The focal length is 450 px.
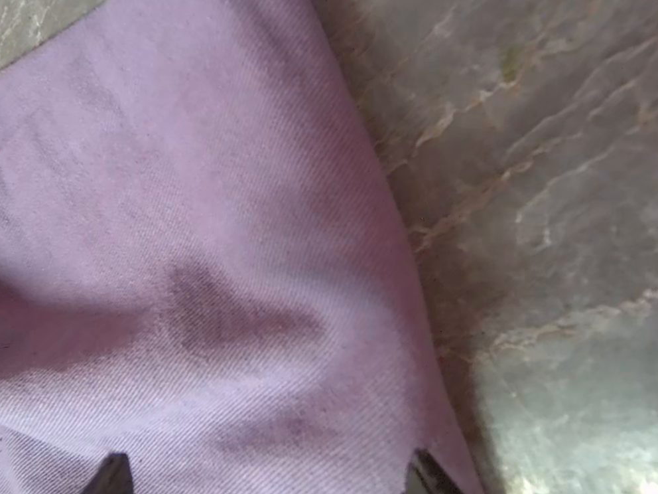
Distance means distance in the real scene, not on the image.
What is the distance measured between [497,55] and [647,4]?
0.107 ft

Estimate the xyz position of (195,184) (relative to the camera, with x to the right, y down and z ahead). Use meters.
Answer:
(-0.045, -0.019, 0.142)

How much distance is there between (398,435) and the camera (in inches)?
5.47

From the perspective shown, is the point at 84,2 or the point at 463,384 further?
the point at 84,2

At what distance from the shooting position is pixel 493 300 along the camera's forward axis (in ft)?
0.445

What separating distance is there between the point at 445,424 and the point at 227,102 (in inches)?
4.34

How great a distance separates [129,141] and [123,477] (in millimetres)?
108

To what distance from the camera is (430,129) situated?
0.444 feet

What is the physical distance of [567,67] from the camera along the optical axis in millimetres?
124

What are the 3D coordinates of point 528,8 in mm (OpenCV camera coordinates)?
(51, -59, 125)

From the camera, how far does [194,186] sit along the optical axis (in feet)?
0.465

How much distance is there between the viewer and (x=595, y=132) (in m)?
0.124

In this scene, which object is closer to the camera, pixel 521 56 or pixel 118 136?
pixel 521 56

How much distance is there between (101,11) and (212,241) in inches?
3.81

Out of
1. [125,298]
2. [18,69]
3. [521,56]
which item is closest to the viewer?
[521,56]

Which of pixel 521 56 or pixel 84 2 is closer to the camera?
pixel 521 56

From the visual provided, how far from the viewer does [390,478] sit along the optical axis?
5.53 inches

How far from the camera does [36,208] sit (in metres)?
0.171

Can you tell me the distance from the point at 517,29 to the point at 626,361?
85mm

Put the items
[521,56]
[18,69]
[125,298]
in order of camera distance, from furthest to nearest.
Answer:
[18,69] > [125,298] > [521,56]

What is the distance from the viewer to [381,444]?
140mm

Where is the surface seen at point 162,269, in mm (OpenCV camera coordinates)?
(-58, 7, 148)
